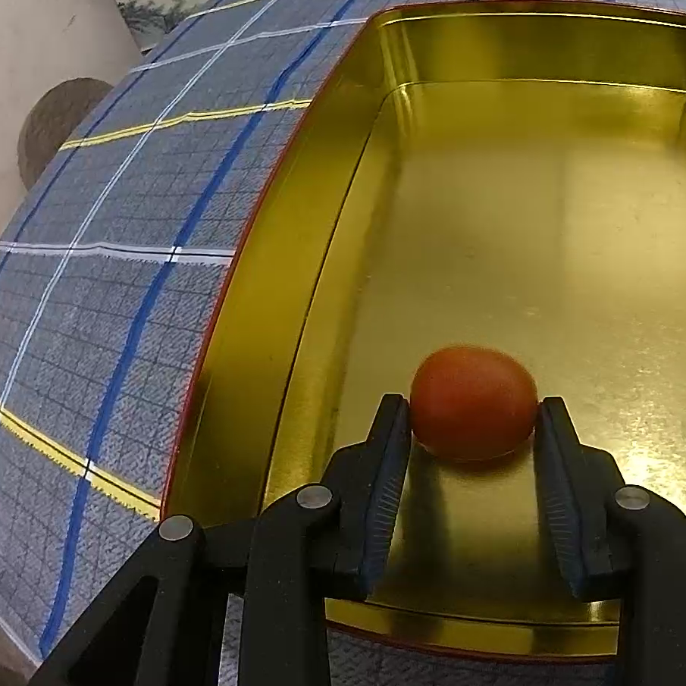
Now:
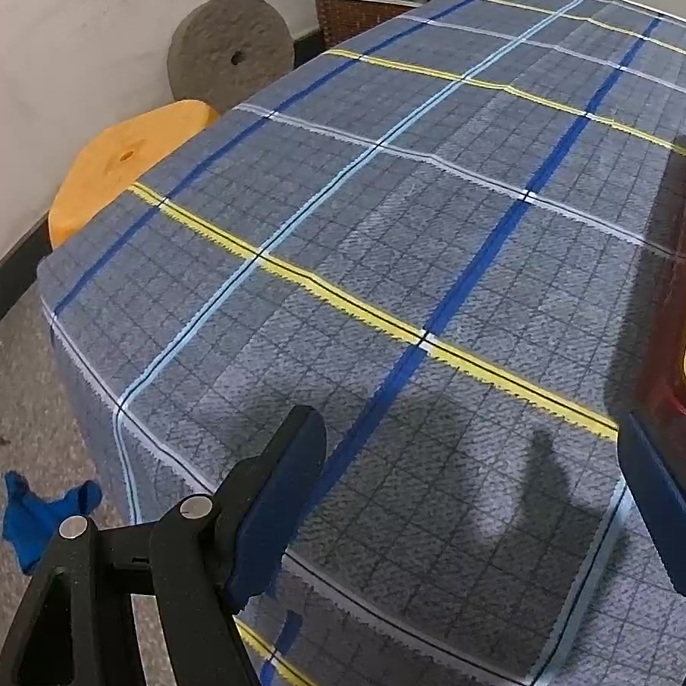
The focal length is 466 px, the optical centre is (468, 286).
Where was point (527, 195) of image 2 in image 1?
[173, 254]
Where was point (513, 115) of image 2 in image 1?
[184, 150]
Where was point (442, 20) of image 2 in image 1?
[162, 58]
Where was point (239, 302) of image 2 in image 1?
out of view
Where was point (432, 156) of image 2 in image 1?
[101, 243]
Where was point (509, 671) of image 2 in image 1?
out of view
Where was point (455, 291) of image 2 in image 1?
[105, 406]
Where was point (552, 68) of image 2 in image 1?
[247, 64]
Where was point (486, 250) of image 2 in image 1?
[129, 344]
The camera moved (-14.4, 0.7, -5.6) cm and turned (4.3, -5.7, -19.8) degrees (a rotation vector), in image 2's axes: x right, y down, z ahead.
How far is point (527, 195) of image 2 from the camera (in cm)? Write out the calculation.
Match in image 1: (173, 254)
Lens distortion: too large to triangulate
Depth by eye ≈ 26.1 cm
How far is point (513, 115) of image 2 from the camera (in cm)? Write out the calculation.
Match in image 1: (184, 150)
Lens distortion: too large to triangulate
Depth by eye ≈ 31.4 cm
